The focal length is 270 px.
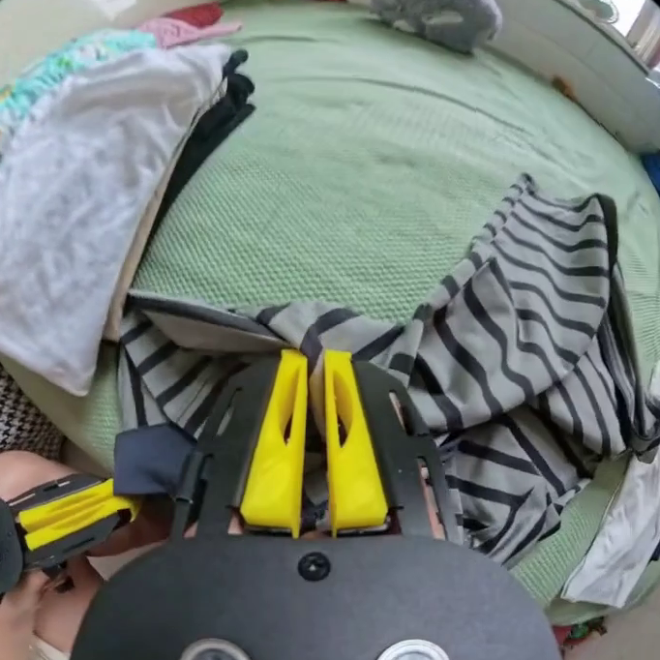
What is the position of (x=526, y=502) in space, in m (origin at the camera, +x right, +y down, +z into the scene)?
(0.170, 0.140, 0.163)

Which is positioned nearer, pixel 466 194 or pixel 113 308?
pixel 113 308

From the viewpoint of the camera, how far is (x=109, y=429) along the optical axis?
20.0 cm

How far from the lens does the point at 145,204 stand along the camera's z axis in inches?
7.08

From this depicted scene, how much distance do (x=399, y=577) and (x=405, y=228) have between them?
0.267 metres

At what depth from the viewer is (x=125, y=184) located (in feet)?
0.544

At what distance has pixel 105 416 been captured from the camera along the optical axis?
0.202m

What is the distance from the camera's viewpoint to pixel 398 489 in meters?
0.061

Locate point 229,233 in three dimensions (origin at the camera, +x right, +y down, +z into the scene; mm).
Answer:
(-94, -94, 242)

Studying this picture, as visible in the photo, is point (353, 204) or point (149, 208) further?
point (353, 204)

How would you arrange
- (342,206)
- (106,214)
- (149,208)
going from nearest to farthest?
(106,214) < (149,208) < (342,206)

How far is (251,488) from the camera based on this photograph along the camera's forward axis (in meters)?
0.060

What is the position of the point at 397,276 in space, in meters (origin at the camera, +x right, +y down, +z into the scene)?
(0.060, -0.049, 0.238)

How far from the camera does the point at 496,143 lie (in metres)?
0.309

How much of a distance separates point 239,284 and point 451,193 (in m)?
0.247

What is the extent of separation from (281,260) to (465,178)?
0.794 feet

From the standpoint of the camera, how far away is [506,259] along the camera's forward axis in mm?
236

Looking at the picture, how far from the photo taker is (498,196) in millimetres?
275

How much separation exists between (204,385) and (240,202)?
181 mm

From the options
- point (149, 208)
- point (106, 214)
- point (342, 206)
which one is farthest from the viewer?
point (342, 206)

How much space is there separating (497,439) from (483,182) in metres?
0.290

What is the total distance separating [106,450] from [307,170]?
0.355m
